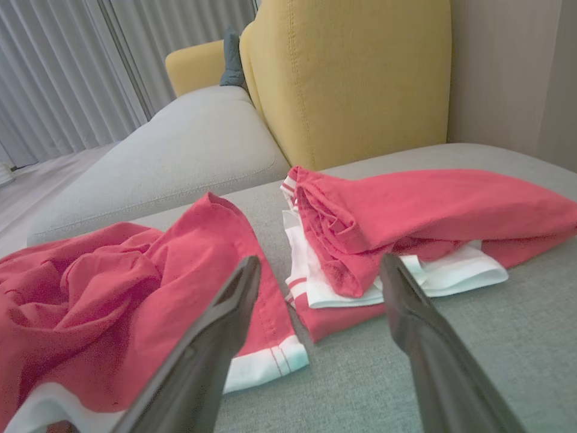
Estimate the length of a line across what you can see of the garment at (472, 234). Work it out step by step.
True size ≈ 20.0 cm
Opposite edges: (304, 232), (572, 236)
Size in the image = √((572 - 304)² + (236 - 232)²) = 268 px
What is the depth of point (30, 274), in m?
0.20
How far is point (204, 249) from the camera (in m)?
0.21
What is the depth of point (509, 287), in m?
0.20
